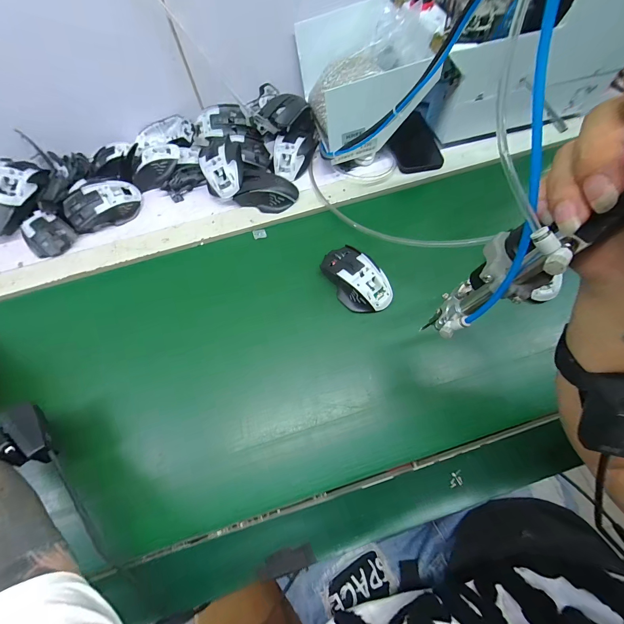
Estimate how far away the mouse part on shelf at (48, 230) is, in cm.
50.0
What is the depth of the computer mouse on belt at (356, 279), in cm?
42.3
